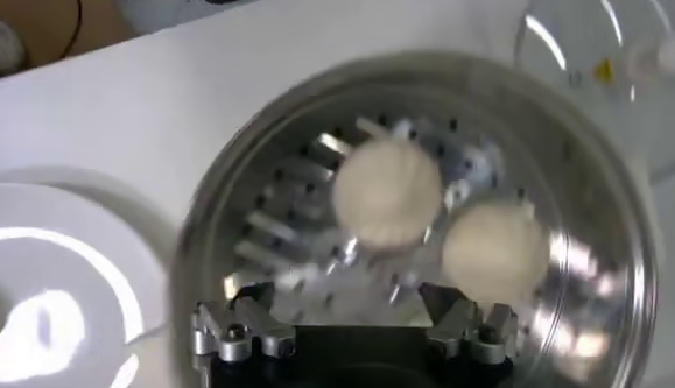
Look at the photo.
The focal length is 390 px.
Find the depth of pixel (515, 120). Measure in millimetres. Number only.
275
Which lies at a shorter distance from the camera: pixel (479, 182) or pixel (641, 34)?
pixel (479, 182)
which is nearer, pixel (156, 301) or pixel (42, 44)
pixel (156, 301)
